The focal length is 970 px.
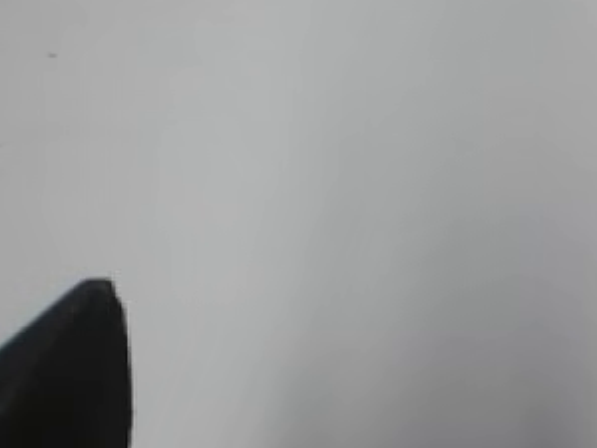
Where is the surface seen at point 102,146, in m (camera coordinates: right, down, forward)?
(-0.070, -0.028, 0.360)

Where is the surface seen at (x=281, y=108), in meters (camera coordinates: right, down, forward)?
(-0.006, -0.043, 0.366)

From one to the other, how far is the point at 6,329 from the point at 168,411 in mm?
60

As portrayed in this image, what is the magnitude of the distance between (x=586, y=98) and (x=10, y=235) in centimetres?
21.5

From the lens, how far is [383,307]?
0.34 metres

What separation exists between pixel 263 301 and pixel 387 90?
95mm

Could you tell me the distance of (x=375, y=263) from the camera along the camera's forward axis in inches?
13.41

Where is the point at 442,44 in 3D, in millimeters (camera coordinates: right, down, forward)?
(56, -70, 376)

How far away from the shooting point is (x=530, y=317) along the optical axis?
1.090 ft

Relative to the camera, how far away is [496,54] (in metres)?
0.38

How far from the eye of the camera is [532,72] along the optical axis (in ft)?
1.22

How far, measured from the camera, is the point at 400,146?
1.177 feet

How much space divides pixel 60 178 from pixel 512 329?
0.545 feet

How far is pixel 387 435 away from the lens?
31.8 centimetres

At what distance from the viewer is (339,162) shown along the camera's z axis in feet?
1.17

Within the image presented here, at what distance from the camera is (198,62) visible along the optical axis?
0.37 meters

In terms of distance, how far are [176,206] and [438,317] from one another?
10.0 centimetres

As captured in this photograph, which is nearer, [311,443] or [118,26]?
[311,443]

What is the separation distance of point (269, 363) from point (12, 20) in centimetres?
16.7
